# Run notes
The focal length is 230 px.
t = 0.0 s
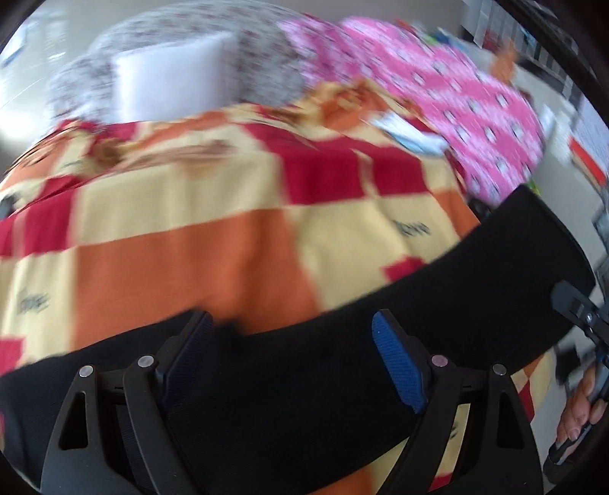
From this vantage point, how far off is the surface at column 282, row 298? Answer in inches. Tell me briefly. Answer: Looks like 7.9 inches.
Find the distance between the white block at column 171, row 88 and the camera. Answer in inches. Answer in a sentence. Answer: It's 18.8 inches away.
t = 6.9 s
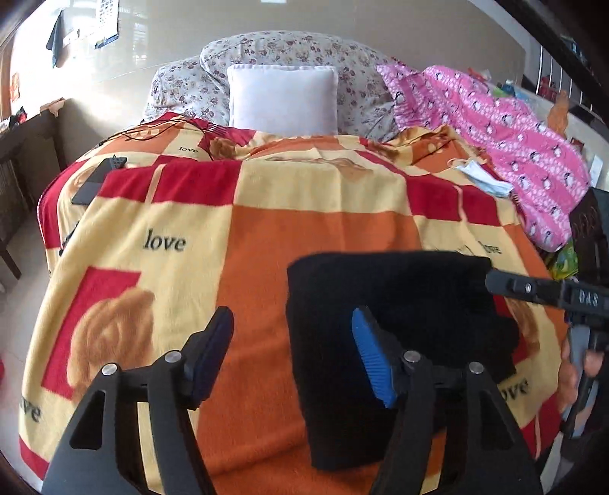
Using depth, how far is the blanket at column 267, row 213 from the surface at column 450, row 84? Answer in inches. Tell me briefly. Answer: Looks like 49.4 inches.
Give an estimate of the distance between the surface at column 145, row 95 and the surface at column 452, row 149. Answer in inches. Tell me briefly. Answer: Somewhere around 57.5 inches.
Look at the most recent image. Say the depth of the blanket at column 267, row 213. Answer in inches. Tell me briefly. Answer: About 10.7 inches.
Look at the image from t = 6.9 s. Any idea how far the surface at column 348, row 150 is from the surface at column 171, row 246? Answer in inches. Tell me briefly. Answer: approx 17.4 inches
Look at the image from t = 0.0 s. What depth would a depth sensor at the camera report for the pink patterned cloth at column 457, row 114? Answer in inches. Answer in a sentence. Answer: It's about 22.0 inches away.
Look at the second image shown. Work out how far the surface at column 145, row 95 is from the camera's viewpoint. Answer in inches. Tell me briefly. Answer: Depth: 35.1 inches.
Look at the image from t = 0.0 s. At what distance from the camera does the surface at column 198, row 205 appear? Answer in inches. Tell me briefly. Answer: Estimated at 8.7 inches.
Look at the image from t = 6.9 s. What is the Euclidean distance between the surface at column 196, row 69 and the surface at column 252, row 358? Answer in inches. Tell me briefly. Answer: ~39.7 inches
